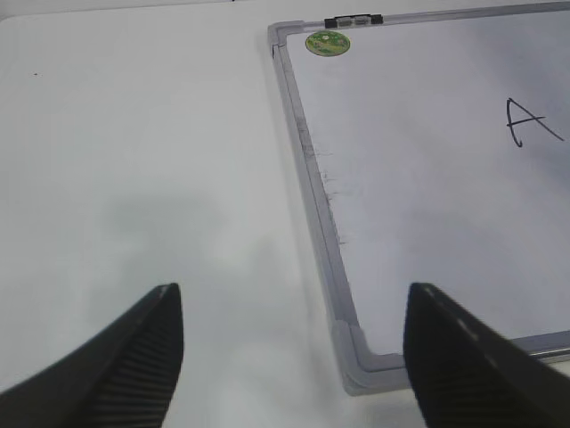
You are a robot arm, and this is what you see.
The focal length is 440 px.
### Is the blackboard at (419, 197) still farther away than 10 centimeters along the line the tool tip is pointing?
Yes.

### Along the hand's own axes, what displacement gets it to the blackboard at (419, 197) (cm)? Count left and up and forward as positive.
[-11.5, -6.5, 26.4]

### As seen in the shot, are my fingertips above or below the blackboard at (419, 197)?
Below.

